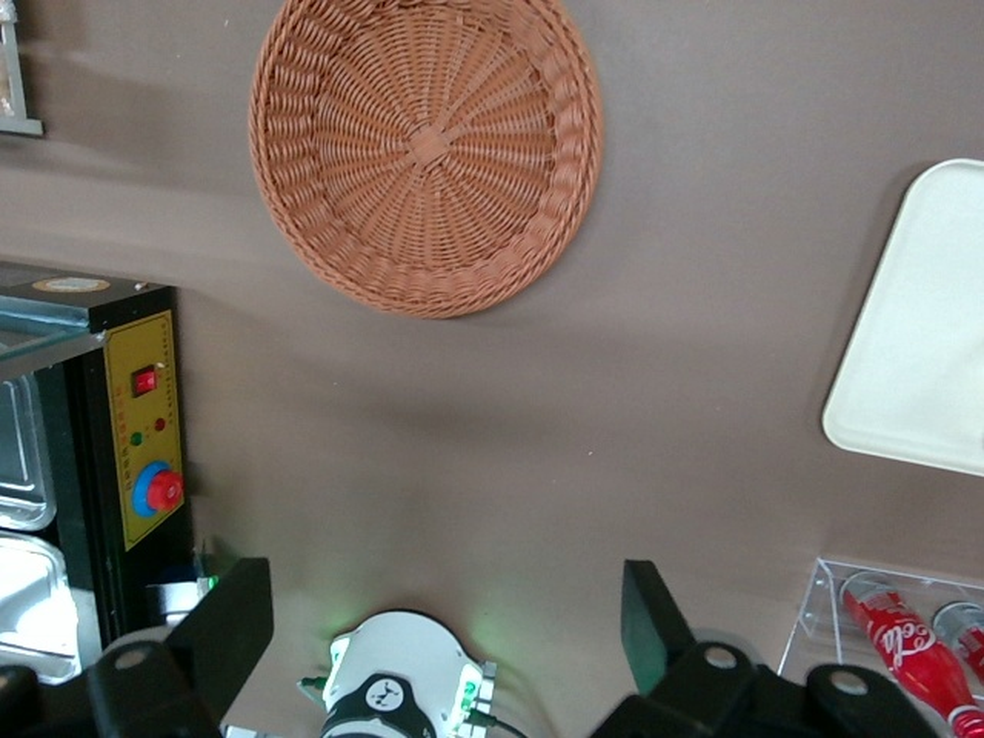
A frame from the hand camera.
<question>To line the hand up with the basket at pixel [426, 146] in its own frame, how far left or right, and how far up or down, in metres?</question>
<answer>left 0.047; up 0.192</answer>
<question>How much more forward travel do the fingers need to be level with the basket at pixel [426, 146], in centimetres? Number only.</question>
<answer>39.9</answer>
